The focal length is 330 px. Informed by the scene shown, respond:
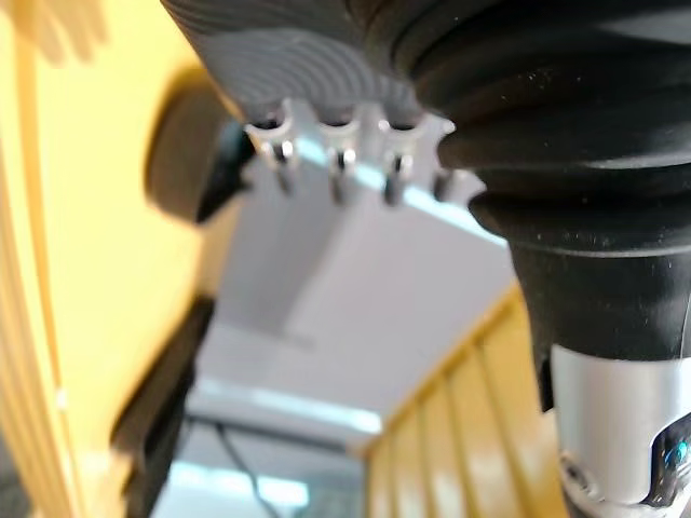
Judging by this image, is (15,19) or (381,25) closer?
(381,25)

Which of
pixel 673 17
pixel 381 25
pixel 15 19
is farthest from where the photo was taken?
pixel 15 19

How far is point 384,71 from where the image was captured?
0.07 metres

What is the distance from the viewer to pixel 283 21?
7.0 cm

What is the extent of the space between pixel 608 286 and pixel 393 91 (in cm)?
7.0

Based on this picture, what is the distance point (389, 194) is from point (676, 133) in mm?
122

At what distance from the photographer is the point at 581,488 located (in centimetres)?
6.8

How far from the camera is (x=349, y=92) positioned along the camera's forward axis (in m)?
0.09

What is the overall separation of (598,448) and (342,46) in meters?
0.10

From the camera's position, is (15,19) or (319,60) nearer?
(319,60)

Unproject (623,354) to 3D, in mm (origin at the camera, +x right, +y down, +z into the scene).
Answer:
(45, 14, 56)

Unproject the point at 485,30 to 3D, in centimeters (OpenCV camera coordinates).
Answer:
(2.0, -3.7, 5.0)

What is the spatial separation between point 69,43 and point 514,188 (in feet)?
0.68

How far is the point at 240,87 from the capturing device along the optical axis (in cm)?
9.3

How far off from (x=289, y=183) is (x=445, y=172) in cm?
7.3

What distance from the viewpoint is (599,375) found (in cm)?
5.8

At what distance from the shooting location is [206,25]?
0.242ft

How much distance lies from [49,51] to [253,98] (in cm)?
12.3

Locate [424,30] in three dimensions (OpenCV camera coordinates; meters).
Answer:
(0.012, -0.041, 0.056)

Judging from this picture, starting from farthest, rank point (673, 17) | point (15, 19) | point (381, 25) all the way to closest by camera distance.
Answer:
point (15, 19) > point (381, 25) > point (673, 17)

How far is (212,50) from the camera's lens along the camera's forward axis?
0.259 ft

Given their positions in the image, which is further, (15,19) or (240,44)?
(15,19)

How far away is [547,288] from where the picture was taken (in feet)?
0.20
